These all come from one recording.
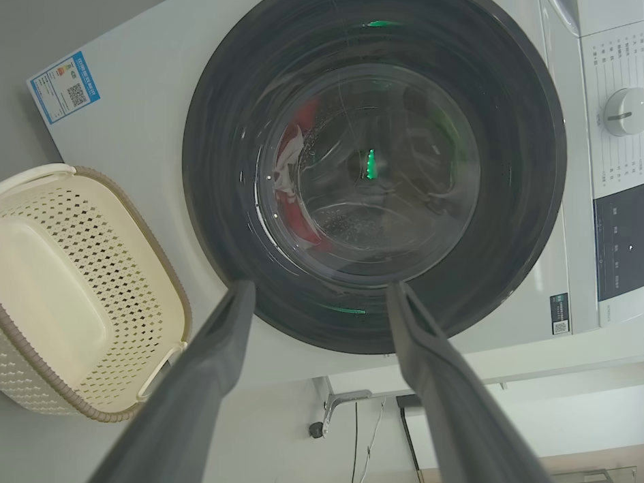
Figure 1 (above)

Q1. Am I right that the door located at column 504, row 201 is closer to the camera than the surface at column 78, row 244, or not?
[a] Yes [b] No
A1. a

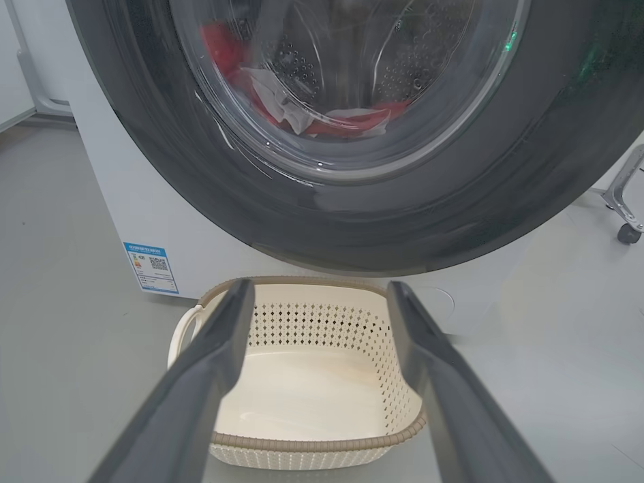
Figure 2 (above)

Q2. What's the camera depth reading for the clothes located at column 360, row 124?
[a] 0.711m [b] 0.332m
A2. b

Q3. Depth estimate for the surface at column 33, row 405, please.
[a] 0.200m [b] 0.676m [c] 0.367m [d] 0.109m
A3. c

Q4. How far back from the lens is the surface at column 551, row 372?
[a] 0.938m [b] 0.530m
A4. b

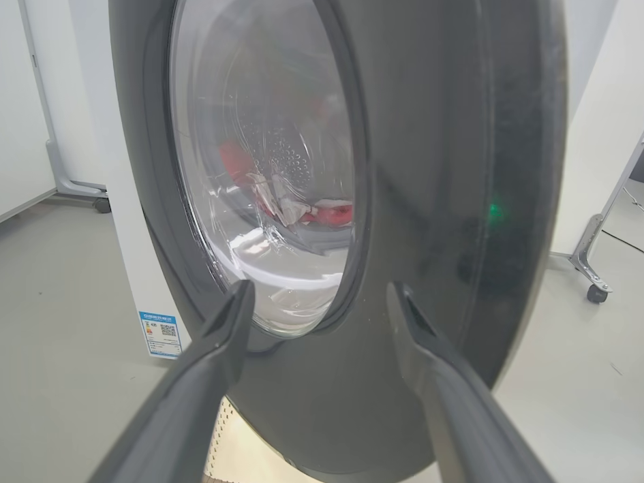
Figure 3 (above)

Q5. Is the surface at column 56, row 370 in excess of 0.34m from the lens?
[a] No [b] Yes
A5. b

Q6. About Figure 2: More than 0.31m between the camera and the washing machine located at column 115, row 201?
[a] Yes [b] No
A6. a

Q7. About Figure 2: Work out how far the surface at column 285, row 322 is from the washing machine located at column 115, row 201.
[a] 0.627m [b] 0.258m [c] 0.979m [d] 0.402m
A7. b

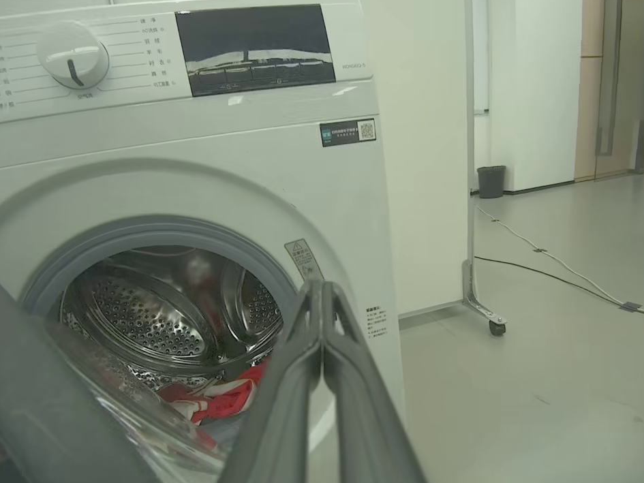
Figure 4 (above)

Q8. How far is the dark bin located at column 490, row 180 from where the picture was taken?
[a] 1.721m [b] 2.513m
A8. b

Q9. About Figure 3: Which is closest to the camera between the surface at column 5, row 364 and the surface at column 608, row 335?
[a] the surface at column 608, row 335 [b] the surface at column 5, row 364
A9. b

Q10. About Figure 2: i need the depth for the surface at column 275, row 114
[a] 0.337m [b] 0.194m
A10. a

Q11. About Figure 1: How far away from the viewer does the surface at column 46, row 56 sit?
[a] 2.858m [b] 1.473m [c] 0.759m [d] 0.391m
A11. d

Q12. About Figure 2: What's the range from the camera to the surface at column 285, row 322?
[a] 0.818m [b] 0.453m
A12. b

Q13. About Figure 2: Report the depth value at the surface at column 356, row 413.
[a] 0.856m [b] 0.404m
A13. b

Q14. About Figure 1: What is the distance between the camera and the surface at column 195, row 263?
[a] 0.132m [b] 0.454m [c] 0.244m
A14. b

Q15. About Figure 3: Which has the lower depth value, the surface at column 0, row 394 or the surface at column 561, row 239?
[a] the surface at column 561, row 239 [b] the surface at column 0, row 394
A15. b

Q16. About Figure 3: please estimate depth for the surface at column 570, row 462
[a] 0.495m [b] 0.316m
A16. a

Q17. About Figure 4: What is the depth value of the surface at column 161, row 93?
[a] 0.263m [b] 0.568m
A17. a

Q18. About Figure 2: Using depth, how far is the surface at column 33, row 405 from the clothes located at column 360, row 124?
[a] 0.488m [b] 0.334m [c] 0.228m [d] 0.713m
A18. a

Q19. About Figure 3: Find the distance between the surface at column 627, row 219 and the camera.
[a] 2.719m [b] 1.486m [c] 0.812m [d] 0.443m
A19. b

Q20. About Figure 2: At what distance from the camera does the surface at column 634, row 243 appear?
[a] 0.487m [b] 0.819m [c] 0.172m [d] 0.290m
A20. b

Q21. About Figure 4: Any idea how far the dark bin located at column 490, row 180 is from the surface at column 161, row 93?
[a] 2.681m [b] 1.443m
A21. a

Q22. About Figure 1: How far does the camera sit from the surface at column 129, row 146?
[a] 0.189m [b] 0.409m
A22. b

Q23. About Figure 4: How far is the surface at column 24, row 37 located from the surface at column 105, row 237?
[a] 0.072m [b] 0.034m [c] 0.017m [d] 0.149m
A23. d

